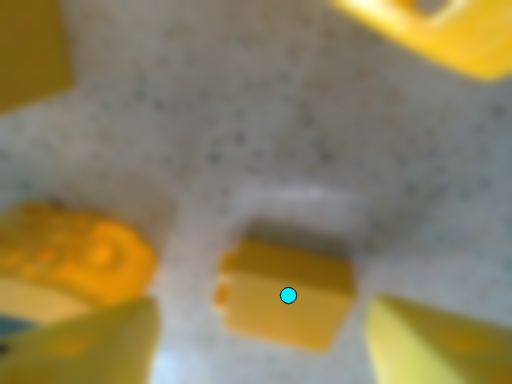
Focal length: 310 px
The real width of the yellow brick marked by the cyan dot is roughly 0.034 meters.
